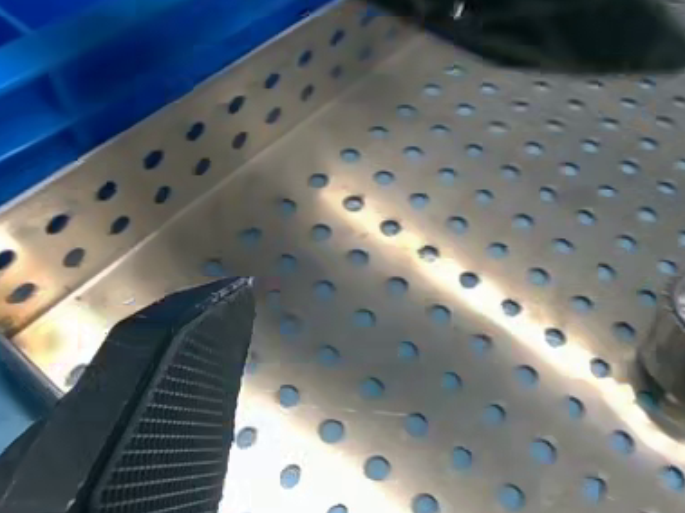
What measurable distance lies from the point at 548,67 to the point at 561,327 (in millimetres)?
104

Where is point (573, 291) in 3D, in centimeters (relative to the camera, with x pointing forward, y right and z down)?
(21.0, 6.9, 1.1)

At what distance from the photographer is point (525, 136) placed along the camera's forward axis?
24.6 cm

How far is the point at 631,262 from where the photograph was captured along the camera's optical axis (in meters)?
0.22

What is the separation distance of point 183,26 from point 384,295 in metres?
0.09

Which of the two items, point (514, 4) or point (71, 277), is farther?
point (71, 277)

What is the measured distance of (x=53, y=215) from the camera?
0.18 m

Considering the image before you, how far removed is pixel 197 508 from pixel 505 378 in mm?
126

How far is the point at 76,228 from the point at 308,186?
0.07 meters

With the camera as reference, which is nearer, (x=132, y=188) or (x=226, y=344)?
(x=226, y=344)

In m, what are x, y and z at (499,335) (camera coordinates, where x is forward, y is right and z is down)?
(0.201, 0.045, 0.022)

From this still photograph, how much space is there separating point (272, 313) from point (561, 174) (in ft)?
0.35

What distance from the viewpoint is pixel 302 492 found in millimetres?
175

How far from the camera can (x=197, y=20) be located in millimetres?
194

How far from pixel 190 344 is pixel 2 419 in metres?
0.13

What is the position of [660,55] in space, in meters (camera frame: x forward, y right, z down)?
(0.109, 0.051, -0.033)

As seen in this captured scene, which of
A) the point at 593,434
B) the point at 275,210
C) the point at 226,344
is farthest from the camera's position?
the point at 275,210

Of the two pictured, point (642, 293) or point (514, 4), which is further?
point (642, 293)

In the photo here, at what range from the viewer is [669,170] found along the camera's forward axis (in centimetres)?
23.8

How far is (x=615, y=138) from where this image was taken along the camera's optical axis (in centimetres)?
24.6

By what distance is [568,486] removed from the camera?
176 mm

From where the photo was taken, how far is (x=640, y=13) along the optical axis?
10.2 cm

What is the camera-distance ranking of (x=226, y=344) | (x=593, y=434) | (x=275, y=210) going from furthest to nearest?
1. (x=275, y=210)
2. (x=593, y=434)
3. (x=226, y=344)
